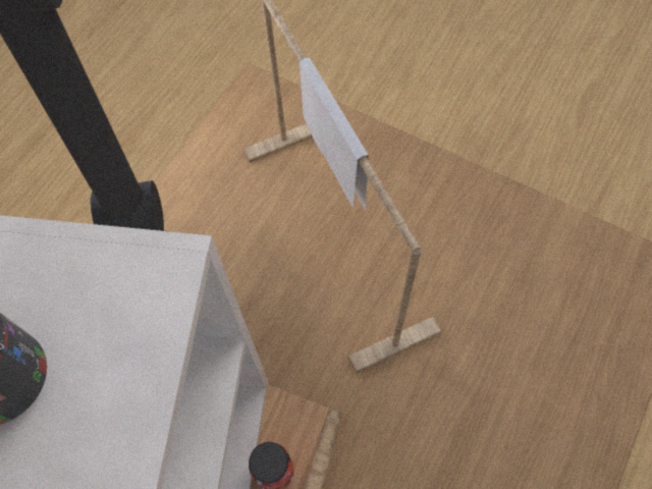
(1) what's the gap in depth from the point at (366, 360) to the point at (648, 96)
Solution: 101.8 cm
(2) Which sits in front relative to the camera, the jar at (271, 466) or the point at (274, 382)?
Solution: the jar at (271, 466)
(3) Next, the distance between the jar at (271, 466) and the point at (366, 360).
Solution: 24.7 cm
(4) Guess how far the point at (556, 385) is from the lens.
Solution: 109.0 cm
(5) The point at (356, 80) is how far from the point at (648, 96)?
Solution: 92.3 cm
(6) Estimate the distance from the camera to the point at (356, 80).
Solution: 217.3 cm
